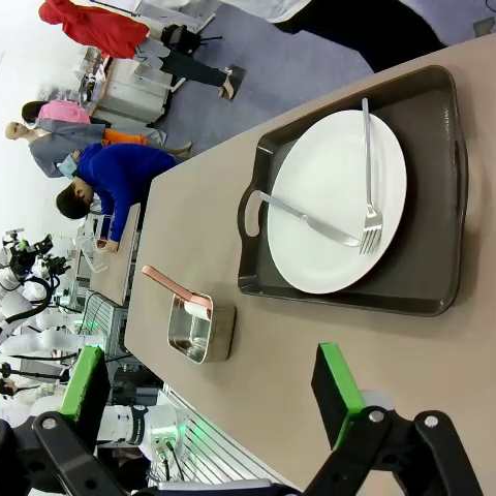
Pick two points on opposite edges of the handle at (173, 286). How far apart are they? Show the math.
Actual span ≈ 11.2 cm
Edges: (143, 266), (192, 299)
Apparent span = √((192 − 143)² + (299 − 266)²) = 59 px
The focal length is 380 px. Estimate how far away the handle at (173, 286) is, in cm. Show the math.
Depth = focal length × actual span ÷ apparent span = 380 × 11.2 ÷ 59 = 72.1 cm
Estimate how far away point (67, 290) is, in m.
4.286
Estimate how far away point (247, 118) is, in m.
2.558
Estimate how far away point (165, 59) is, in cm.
256.1
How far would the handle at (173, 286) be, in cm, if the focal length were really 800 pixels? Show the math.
Depth = focal length × actual span ÷ apparent span = 800 × 11.2 ÷ 59 = 151.9 cm
